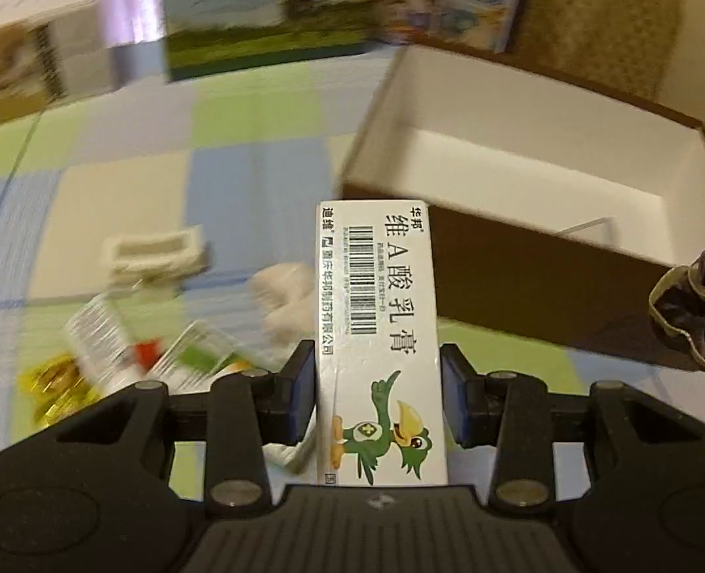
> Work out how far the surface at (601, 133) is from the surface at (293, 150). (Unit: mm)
331 millimetres
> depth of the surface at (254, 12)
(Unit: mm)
513 millimetres
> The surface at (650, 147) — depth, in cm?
45.0 centimetres
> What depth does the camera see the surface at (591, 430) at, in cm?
8.7 centimetres
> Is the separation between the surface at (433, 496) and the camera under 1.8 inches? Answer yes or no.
no
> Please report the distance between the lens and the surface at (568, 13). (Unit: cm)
66.3 centimetres
